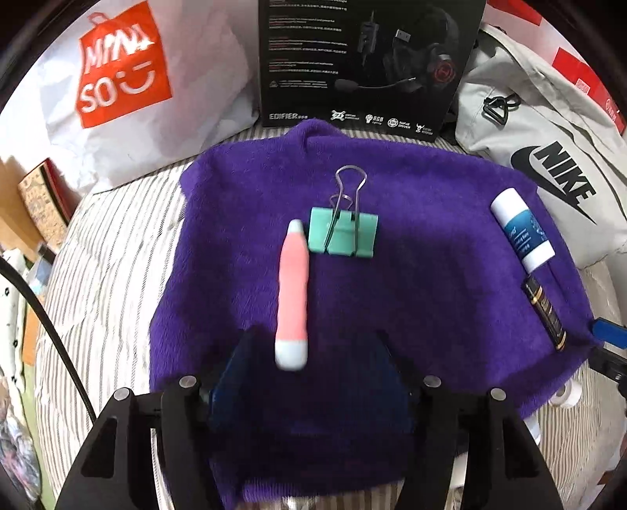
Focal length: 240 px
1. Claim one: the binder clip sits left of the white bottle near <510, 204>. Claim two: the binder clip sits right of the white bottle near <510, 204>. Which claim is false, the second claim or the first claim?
the second claim
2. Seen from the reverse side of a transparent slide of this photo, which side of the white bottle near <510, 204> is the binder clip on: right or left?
right
